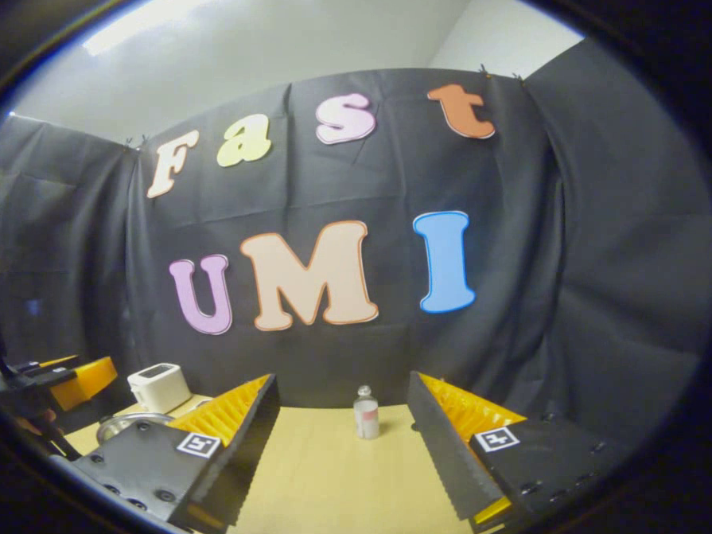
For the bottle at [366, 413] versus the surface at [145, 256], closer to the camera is the bottle at [366, 413].
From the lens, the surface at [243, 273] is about 76 cm away.
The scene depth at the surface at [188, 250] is 78 cm.
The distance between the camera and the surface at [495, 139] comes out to 68 cm.
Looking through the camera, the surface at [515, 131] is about 65 cm away.
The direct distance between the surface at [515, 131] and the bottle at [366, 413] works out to 111 cm.
